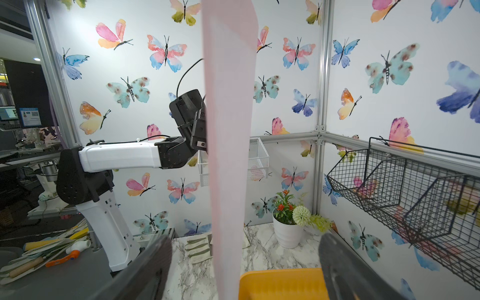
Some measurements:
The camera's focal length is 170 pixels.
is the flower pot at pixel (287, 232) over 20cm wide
No.
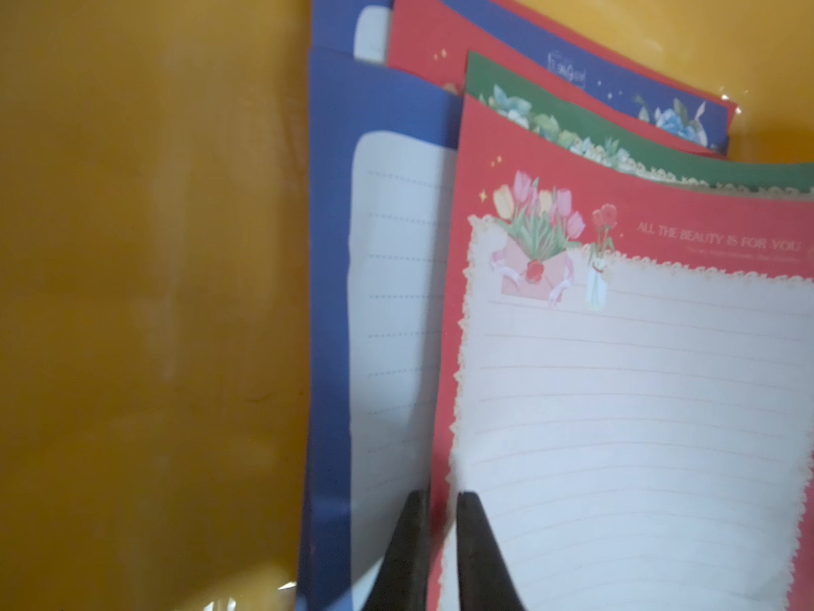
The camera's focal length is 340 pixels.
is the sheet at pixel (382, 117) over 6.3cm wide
No.
